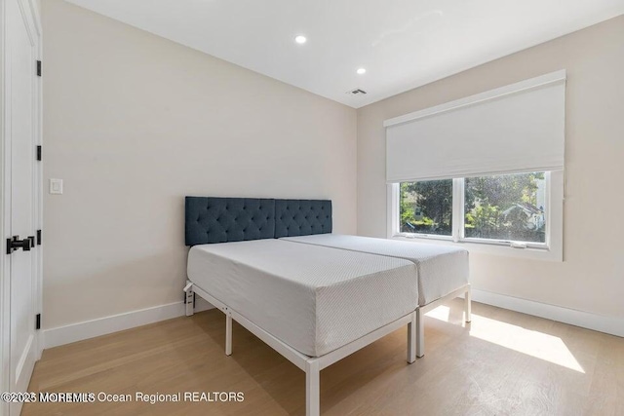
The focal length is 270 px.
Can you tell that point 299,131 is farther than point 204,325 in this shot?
Yes

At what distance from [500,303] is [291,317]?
2.63m

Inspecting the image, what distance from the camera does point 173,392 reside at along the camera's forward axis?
5.15 ft

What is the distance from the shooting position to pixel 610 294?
7.52ft

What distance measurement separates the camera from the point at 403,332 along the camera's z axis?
2311 mm

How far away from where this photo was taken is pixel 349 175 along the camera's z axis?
4.35m

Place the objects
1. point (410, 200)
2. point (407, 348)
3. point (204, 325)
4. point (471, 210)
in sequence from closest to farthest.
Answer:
point (407, 348)
point (204, 325)
point (471, 210)
point (410, 200)

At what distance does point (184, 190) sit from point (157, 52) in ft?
4.27

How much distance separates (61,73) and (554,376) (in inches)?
159

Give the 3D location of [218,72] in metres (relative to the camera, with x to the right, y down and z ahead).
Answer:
(-0.99, -1.45, 2.90)

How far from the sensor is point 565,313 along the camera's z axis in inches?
97.8

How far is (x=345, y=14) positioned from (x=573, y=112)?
223 cm

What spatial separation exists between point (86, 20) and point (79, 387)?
8.75 feet

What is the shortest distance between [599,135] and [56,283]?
460 cm

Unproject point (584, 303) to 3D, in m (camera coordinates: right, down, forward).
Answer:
(2.41, 0.85, 2.40)

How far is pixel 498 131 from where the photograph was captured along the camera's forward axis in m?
2.87

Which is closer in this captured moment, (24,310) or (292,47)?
(24,310)

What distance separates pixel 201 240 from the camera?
270 centimetres

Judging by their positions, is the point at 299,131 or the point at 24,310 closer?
the point at 24,310

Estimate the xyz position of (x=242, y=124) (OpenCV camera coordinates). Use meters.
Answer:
(-0.79, -0.95, 3.09)

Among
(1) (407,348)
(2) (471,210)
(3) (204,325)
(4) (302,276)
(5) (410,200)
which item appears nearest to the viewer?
(4) (302,276)

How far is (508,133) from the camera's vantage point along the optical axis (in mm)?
2805

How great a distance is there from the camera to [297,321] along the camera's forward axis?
1.34 meters
